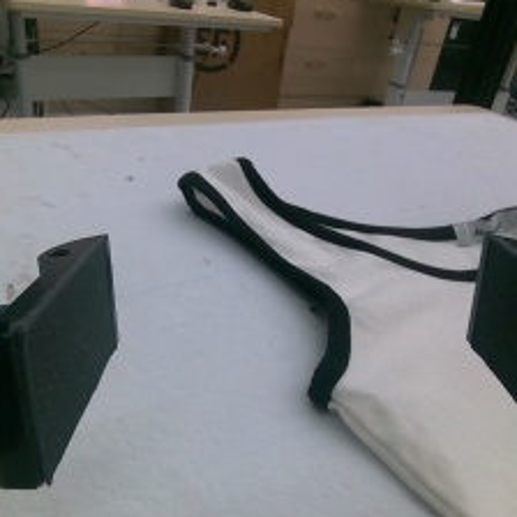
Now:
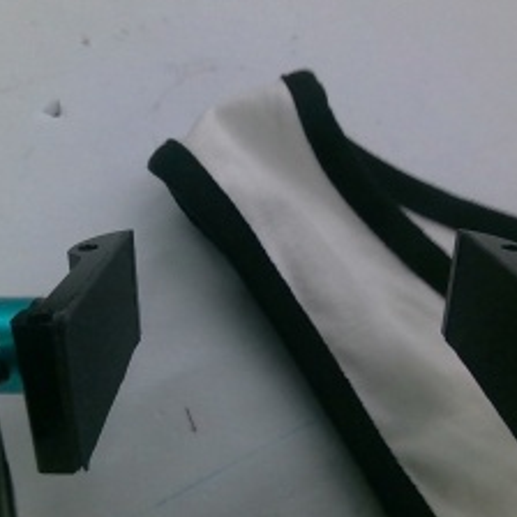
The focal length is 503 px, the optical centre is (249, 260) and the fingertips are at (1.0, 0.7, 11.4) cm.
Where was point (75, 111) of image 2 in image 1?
[136, 181]
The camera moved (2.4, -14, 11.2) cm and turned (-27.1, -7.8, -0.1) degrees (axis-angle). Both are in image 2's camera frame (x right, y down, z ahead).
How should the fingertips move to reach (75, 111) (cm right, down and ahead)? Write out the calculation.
In image 1: (136, 181)
Lens distortion: small
Without the rotation = (136, 181) rotated by (27.1, 7.8, 0.1) degrees = (191, -100)
Disparity in y = -100 − 111 = -211 px
Pixels from centre = -100 − 260 = -360 px
Depth = (focal length × move down − pixels from centre × move ahead) / disparity = (503 × (-14) − (-360) × 11.2) / (-211) = (-7042 − (-4032)) / (-211) = -3010 / (-211) = 14.3 cm
Right of the camera = (x − centre x) × depth / focal length = (75 − 249) × 14.3 / 503 = -4.9 cm
Down from the camera = (y − centre y) × depth / focal length = (111 − 260) × 14.3 / 503 = -4.2 cm
Offset = (right, down, depth) − fingertips = (-4.9, -4.2, 14.3) − (1.0, 0.7, 11.4) = (-5.9, -4.9, 2.9) cm
Between the fingers? no
